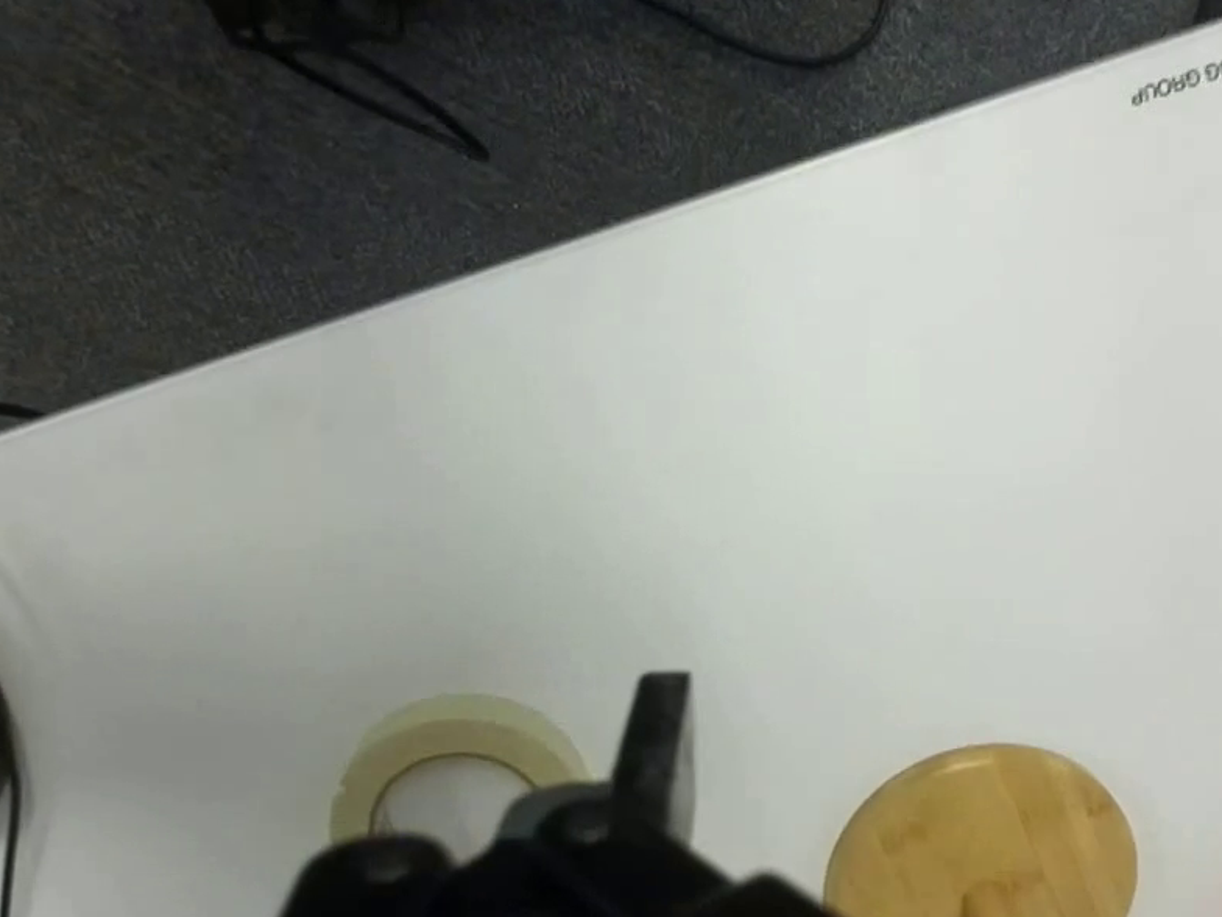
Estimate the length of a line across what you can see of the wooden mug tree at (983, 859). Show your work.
Actual size ≈ 16.1 cm
Edge pixels: (825, 878), (1135, 842)
Apparent size = √((1135 - 825)² + (878 - 842)²) = 312 px
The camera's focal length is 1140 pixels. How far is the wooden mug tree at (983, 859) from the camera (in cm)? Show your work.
Distance = focal length · actual size / apparent size = 1140 · 16.1 / 312 = 58.8 cm
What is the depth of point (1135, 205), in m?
0.488
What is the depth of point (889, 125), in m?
1.197
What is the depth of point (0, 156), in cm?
111.8
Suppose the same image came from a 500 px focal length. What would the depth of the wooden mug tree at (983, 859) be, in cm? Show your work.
Distance = focal length · actual size / apparent size = 500 · 16.1 / 312 = 25.8 cm
